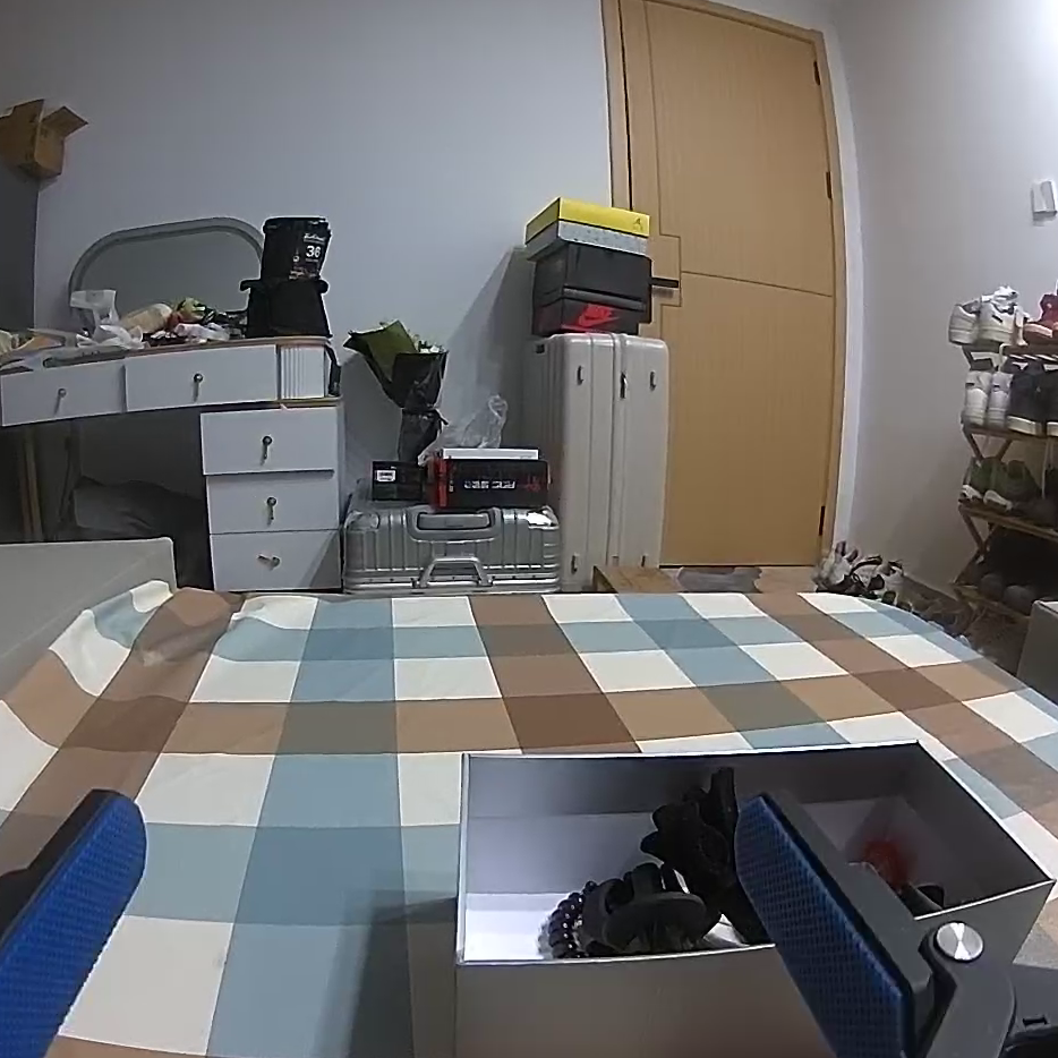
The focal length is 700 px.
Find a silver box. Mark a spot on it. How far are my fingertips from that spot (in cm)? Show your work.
Where the fingertips would meet: at (437, 783), depth ≈ 13.1 cm
Silver box: at (395, 549), depth ≈ 149.5 cm
Ahead = object depth - fingertip depth = 149.5 - 13.1 = 136.4 cm
Right of the fingertips ≈ -9.3 cm
Down from the fingertips ≈ -14.6 cm
Distance = √(ahead² + right² + down²) = √(136.4² + (-9.3)² + (-14.6)²) = 137.5 cm
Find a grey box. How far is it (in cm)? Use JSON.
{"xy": [547, 1031], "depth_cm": 14.6}
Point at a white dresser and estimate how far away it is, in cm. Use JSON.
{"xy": [270, 432], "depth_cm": 162.8}
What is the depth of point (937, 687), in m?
0.406
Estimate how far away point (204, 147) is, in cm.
175.8
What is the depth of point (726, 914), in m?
0.194
